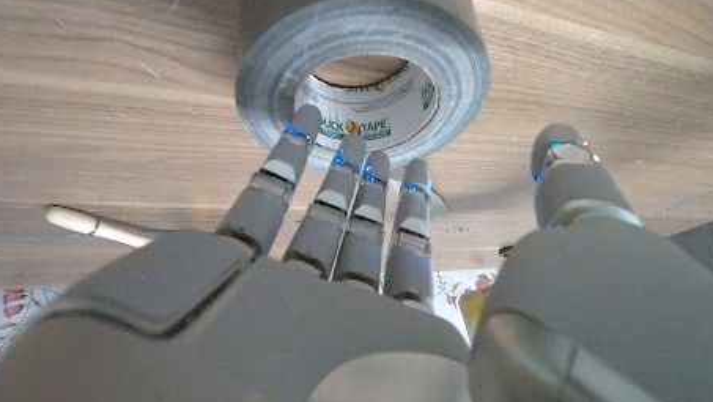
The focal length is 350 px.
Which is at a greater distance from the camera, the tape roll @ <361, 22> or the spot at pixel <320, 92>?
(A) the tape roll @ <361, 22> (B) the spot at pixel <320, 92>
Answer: (B)
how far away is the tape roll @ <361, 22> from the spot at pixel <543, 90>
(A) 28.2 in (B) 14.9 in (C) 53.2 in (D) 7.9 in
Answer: (D)
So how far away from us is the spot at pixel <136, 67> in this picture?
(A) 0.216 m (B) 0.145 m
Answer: (A)
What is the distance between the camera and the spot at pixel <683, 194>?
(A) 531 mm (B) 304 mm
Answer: (A)
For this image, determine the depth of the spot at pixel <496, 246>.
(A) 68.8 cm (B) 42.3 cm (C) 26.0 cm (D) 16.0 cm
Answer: (A)
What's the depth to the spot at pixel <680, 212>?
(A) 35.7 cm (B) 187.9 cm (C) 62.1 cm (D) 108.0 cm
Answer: (C)
